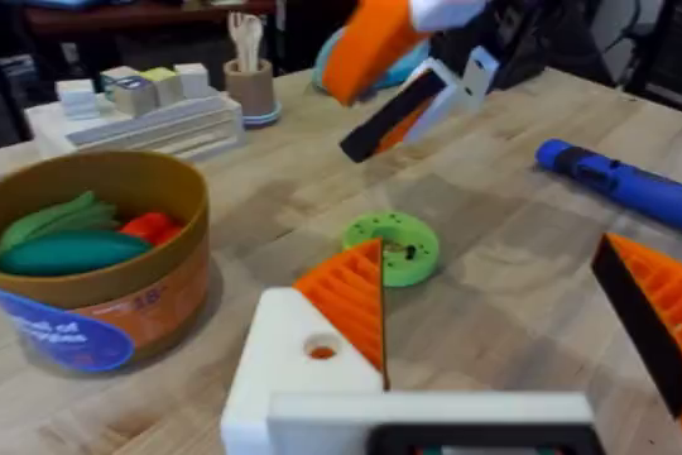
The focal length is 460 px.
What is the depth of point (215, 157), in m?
0.533
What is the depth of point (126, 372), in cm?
30.9
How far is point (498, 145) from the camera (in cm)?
63.1
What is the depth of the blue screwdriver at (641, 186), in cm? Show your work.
Actual size ≈ 4.2 cm
Endpoints: (633, 207), (647, 172)
Apparent size = √((647 − 633)² + (207 − 172)²) = 38 px
Distance from the camera = focal length × actual size ÷ apparent size = 460 × 4.2 ÷ 38 = 50.8 cm
